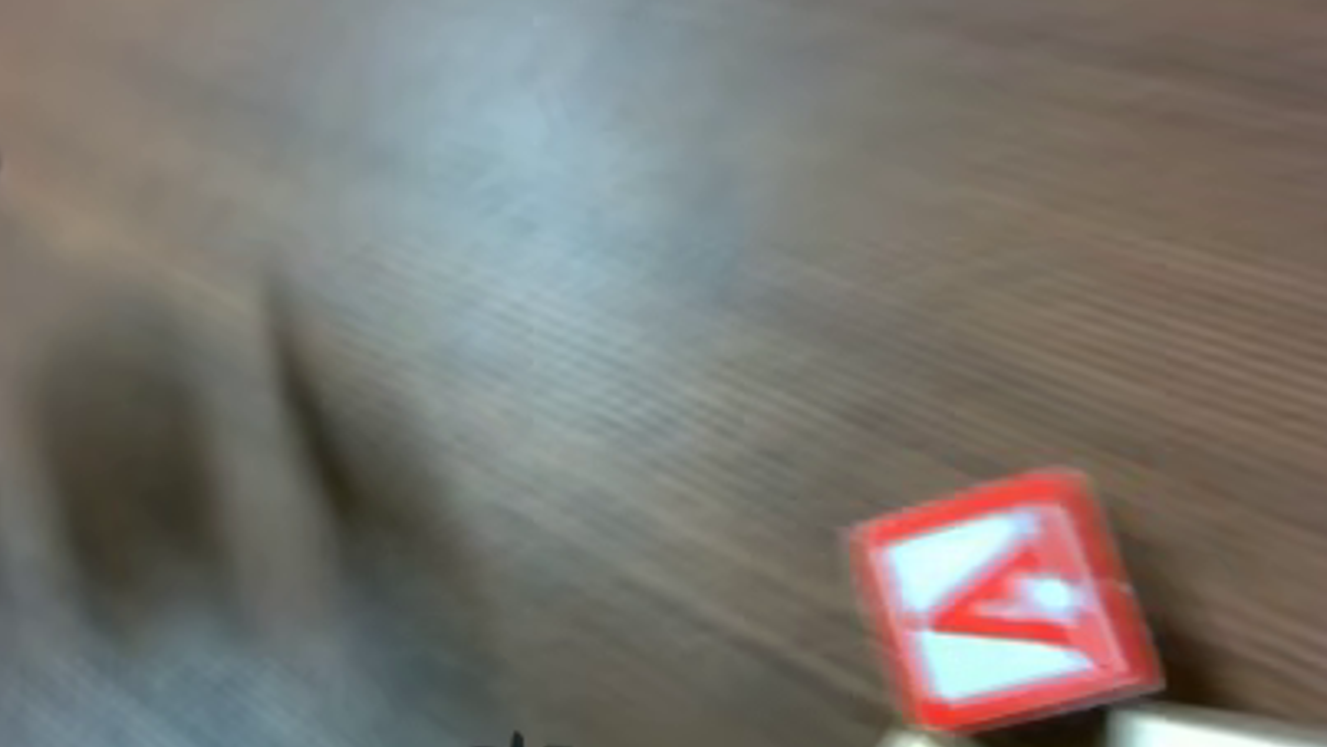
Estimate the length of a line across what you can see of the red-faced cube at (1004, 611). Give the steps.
Physical size ≈ 3.0 cm
Edges: (968, 494), (1036, 714)
Size in pixels = √((1036 − 968)² + (714 − 494)²) = 230 px
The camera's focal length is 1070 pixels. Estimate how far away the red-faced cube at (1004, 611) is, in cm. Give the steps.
Depth = focal length × physical size / size in pixels = 1070 × 3.0 / 230 = 14.0 cm
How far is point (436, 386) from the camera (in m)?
0.22
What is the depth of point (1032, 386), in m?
0.17
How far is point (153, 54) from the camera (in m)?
0.27
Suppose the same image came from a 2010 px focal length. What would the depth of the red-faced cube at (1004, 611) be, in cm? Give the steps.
Depth = focal length × physical size / size in pixels = 2010 × 3.0 / 230 = 26.2 cm
